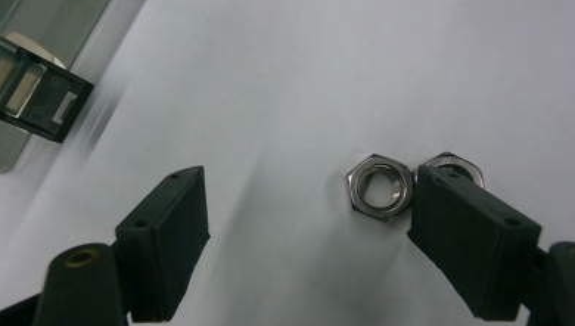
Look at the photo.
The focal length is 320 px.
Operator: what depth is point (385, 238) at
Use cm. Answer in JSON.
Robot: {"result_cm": 11.4}
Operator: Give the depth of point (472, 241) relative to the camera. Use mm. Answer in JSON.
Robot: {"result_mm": 70}
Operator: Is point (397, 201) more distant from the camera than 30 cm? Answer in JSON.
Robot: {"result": false}
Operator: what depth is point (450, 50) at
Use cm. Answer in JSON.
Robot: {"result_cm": 12.2}
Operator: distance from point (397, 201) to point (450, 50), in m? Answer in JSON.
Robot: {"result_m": 0.062}
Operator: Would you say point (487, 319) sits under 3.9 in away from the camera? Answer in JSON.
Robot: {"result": true}
